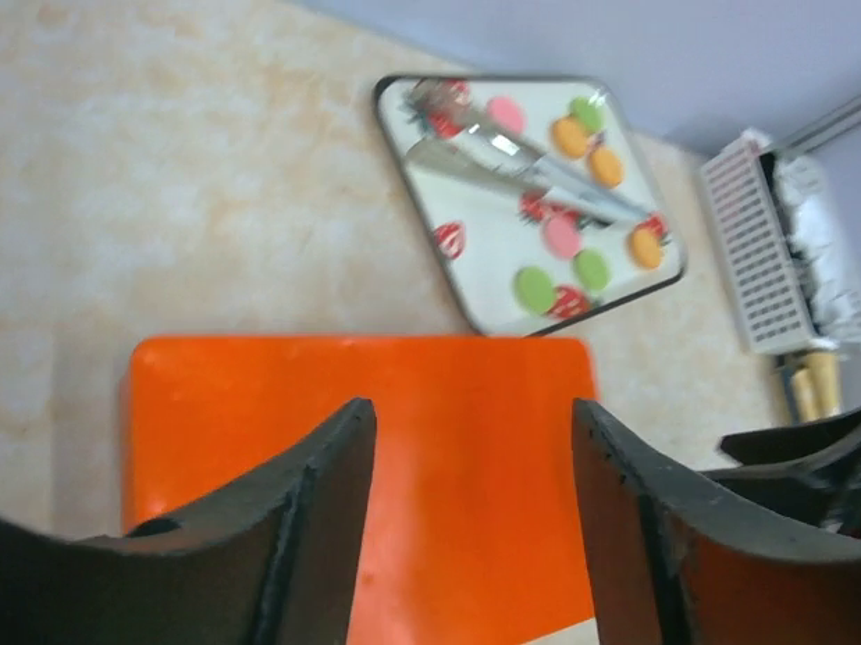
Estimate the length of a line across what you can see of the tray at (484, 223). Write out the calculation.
True size ≈ 27.6 cm
Edges: (484, 76), (589, 316)
Size in the image = √((589 − 484)² + (316 − 76)²) = 262 px
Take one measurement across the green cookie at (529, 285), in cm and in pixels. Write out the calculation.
True size ≈ 4.5 cm
Edges: (517, 273), (551, 306)
Size in the image = √((551 − 517)² + (306 − 273)²) = 47 px
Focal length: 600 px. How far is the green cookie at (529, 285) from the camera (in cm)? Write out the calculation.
Depth = focal length × true size ÷ size in the image = 600 × 4.5 ÷ 47 = 57.4 cm
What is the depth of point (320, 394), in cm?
34.6
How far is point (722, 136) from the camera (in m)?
0.862
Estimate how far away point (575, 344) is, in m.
0.469
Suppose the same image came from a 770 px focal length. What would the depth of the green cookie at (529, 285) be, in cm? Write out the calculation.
Depth = focal length × true size ÷ size in the image = 770 × 4.5 ÷ 47 = 73.7 cm
